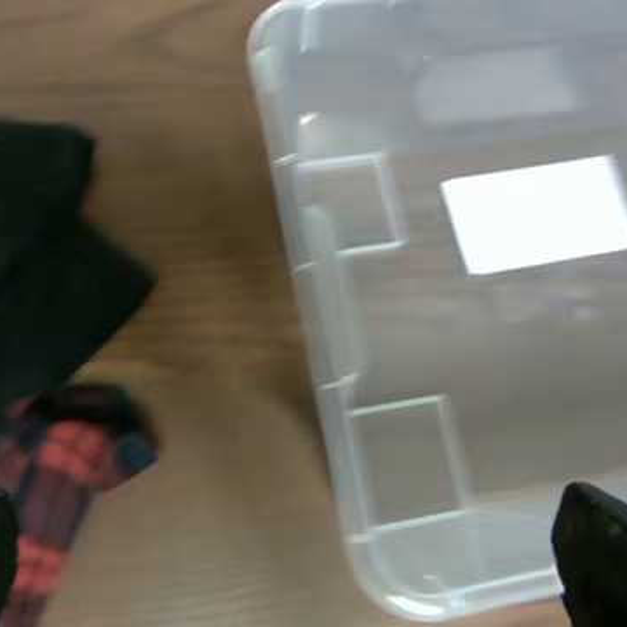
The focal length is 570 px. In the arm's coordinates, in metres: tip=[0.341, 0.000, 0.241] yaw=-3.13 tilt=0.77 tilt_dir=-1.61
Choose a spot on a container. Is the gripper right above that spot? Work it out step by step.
Container: at (551, 155)
Where the gripper would land: (249, 504)
Offset right in the picture ≈ 0.209 m
Offset up in the picture ≈ 0.238 m
Picture right, in the arm's axes = (cos(yaw), sin(yaw)) = (cos(-3.13), sin(-3.13)) = (-1.000, -0.012)
Picture up, in the arm's axes = (-sin(yaw), cos(yaw)) = (0.012, -1.000)
Move = offset right · picture right + offset up · picture up = 0.209 · (-1.000, -0.012) + 0.238 · (0.012, -1.000) = (-0.206, -0.241) m
Target = tip + move = (0.341, 0.000) + (-0.206, -0.241) = (0.135, -0.241) m
Distance to move = √((-0.206)² + (-0.241)²) = 0.317 m
Lined up (within 0.02 m)? 0.317 ≥ 0.02, so no
